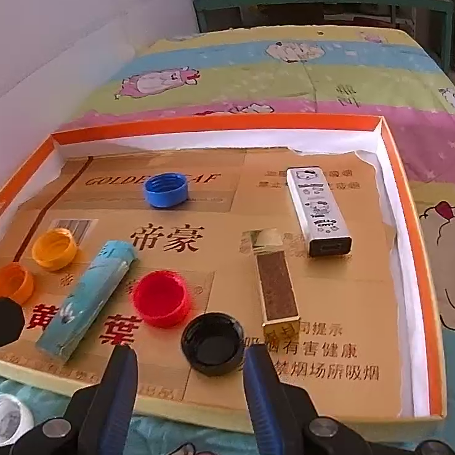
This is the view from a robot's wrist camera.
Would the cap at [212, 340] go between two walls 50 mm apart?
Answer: yes
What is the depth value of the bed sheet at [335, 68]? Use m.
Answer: roughly 0.416 m
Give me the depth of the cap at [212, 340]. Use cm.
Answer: roughly 18.0 cm
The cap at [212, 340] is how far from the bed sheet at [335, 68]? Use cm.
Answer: roughly 40.6 cm
